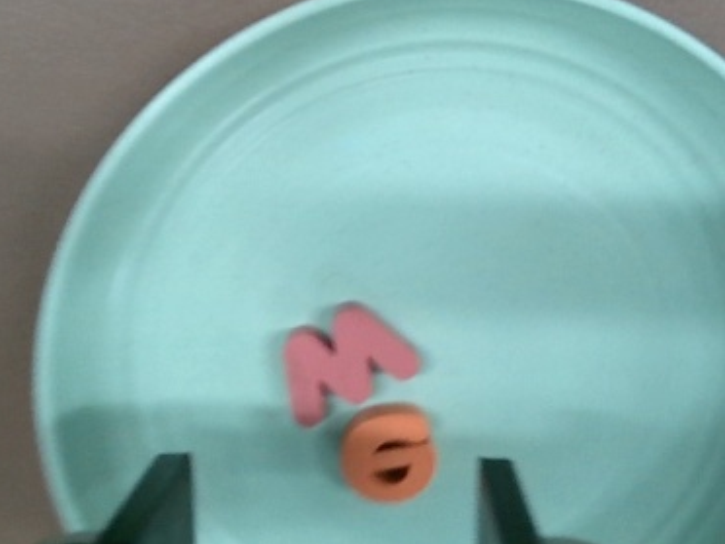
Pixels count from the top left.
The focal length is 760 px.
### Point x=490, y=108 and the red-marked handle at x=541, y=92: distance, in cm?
no red-marked handle in this image

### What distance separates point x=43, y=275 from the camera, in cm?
19.9

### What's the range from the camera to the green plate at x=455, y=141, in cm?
18.7

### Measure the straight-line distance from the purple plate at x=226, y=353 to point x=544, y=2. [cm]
purple plate not visible

